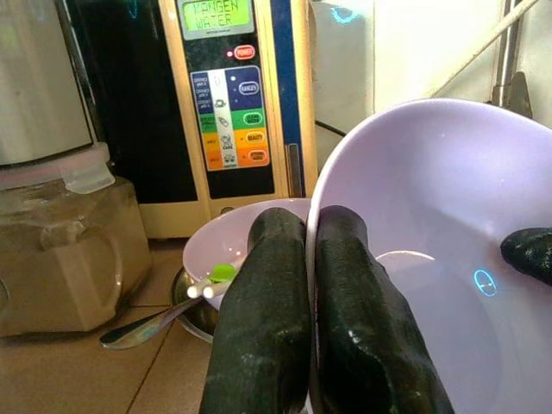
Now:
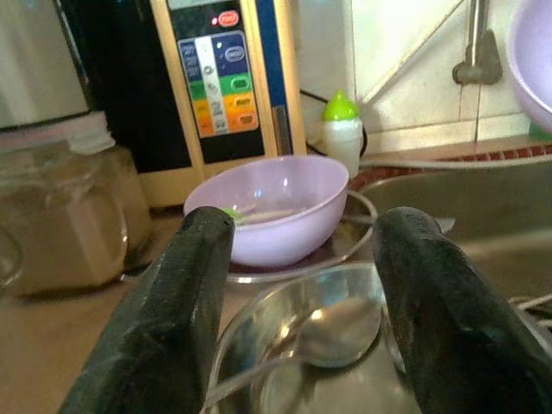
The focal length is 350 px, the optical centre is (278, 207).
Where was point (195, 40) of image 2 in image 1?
[208, 72]
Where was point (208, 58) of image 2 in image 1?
[220, 91]
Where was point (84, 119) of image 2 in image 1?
[84, 155]
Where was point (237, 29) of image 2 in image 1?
[253, 63]
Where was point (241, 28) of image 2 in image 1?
[256, 63]
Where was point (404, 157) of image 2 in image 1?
hidden
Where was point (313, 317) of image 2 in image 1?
hidden
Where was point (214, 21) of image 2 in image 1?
[229, 53]
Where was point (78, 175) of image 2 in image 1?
[71, 216]
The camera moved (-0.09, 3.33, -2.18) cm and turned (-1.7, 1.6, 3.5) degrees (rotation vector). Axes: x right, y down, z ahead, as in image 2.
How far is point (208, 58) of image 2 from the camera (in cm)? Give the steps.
In image 1: (220, 91)
Lens distortion: small
Corrected for the turn = (220, 91) rotated by (1.7, -1.6, -3.5) degrees = (202, 83)
Disparity in y = 83 - 58 = 25 px
Pixels from centre = 83 - 207 = -124 px
Depth = (focal length * move down - pixels from centre * move ahead) / disparity = (350 * 3.33 - (-124) * (-2.18)) / 25 = (1165.5 - 270.32) / 25 = 895.18 / 25 = 35.8 cm
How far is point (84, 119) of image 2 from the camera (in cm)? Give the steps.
In image 1: (84, 155)
Lens distortion: small
Corrected for the turn = (84, 155) rotated by (1.7, -1.6, -3.5) degrees = (67, 156)
Disparity in y = 156 - 119 = 37 px
Pixels from centre = 156 - 207 = -51 px
Depth = (focal length * move down - pixels from centre * move ahead) / disparity = (350 * 3.33 - (-51) * (-2.18)) / 37 = (1165.5 - 111.18) / 37 = 1054.32 / 37 = 28.5 cm
